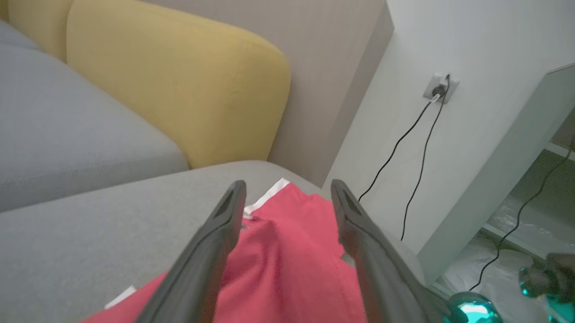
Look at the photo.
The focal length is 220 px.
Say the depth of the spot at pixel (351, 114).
Measured from the camera, the spot at pixel (351, 114) is 87.0 cm away.
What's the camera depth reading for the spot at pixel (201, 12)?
The photo places the spot at pixel (201, 12) at a depth of 94.4 cm.
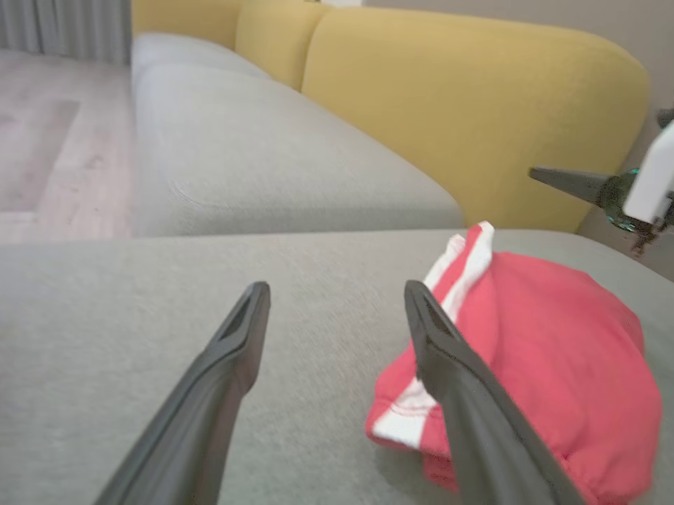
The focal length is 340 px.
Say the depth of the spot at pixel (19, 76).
Measured from the camera, the spot at pixel (19, 76) is 192.3 cm away.
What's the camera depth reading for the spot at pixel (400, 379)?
The photo places the spot at pixel (400, 379) at a depth of 16.6 cm.
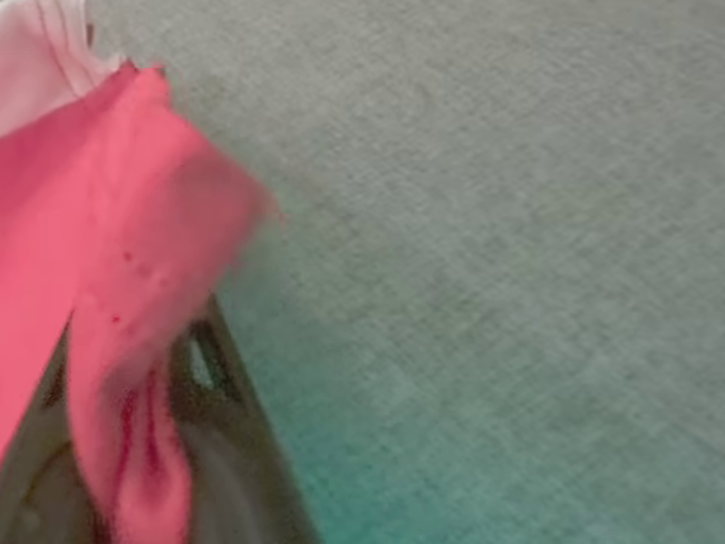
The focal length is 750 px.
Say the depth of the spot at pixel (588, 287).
Measured from the camera, the spot at pixel (588, 287) is 15.7 cm away.
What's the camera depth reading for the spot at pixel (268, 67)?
The photo places the spot at pixel (268, 67) at a depth of 19.0 cm.
